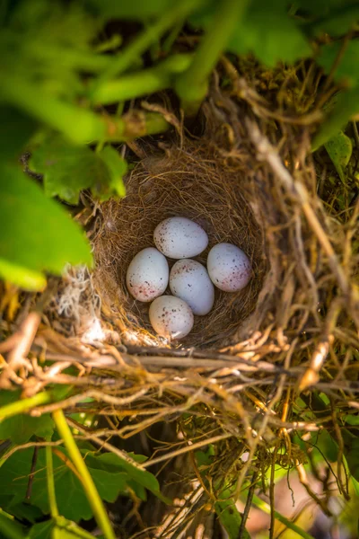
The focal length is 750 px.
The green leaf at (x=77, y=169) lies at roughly 19.2 cm from the camera.
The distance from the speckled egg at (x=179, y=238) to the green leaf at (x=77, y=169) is 7.9 cm.
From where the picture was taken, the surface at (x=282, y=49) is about 17.1 cm away.
